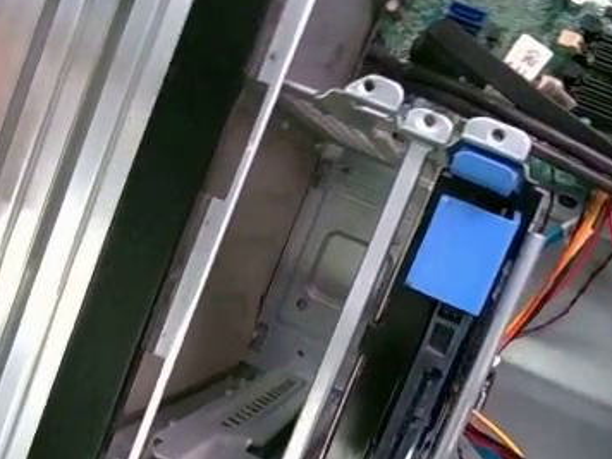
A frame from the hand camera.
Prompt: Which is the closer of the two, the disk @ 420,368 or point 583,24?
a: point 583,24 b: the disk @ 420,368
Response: b

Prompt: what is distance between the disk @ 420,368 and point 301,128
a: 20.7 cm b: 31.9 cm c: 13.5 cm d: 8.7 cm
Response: c

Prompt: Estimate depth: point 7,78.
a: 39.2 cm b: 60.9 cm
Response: a

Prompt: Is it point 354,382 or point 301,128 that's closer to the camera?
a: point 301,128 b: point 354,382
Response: b

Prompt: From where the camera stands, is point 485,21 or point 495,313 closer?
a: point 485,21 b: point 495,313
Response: b

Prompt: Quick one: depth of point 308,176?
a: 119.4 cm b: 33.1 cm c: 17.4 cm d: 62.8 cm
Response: b

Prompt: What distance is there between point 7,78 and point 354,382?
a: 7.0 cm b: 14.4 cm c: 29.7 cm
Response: c

